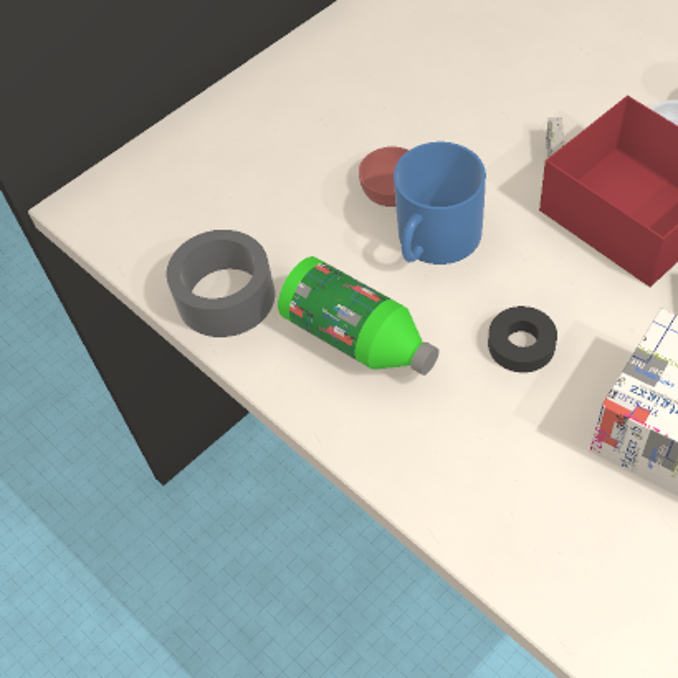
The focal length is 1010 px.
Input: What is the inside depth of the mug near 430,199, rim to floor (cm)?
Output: 8.6
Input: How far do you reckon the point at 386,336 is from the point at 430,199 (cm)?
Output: 23.4
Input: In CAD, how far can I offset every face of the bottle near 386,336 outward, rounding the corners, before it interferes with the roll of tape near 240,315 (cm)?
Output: 2.6
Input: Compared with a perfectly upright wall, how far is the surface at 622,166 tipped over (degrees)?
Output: 90
